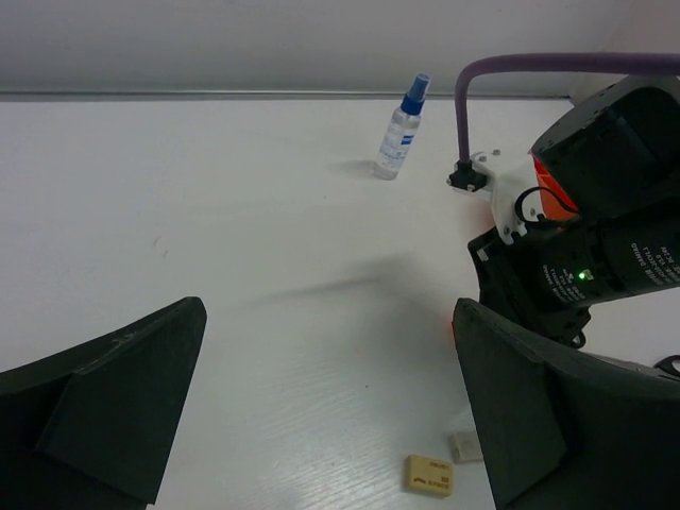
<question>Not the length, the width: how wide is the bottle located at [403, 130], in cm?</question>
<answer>Best guess: 3.0 centimeters.</answer>
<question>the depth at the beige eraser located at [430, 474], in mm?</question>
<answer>It's roughly 297 millimeters from the lens.</answer>
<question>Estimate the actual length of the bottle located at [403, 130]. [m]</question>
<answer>I'd guess 0.127 meters.</answer>
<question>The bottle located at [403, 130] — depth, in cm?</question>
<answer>It's about 45.1 centimeters away.</answer>
